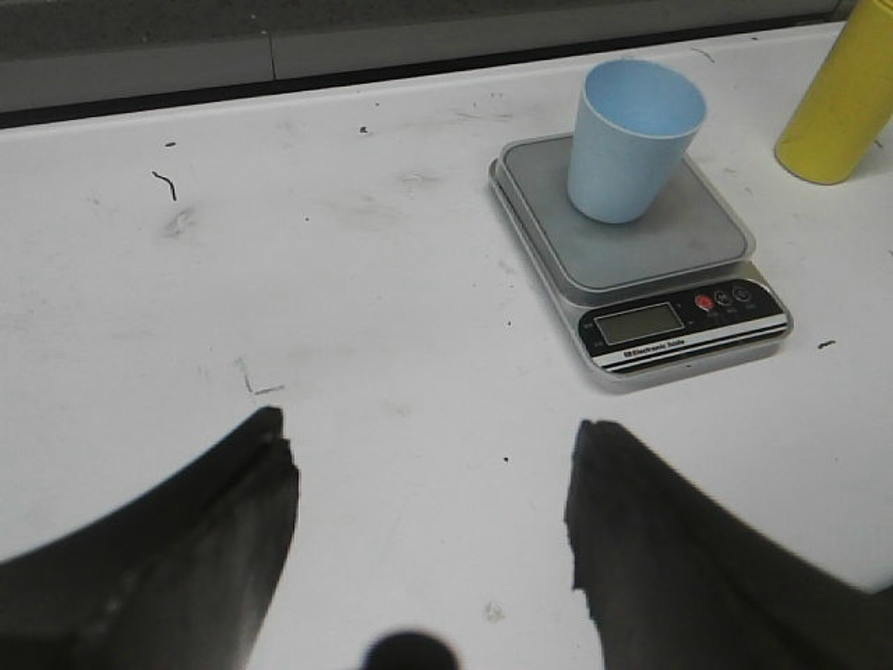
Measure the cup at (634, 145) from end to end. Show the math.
Real size ≈ 10.0 cm
Edge pixels: (619, 222), (651, 63)
Size in pixels = √((651 - 619)² + (222 - 63)²) = 162 px
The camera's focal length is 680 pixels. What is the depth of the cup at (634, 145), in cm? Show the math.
Distance from the camera = focal length × real size / size in pixels = 680 × 10.0 / 162 = 42.0 cm
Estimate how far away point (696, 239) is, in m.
0.46
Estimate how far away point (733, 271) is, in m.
0.46
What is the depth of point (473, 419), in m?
0.40
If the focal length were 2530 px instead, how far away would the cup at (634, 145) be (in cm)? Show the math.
Distance from the camera = focal length × real size / size in pixels = 2530 × 10.0 / 162 = 156.2 cm
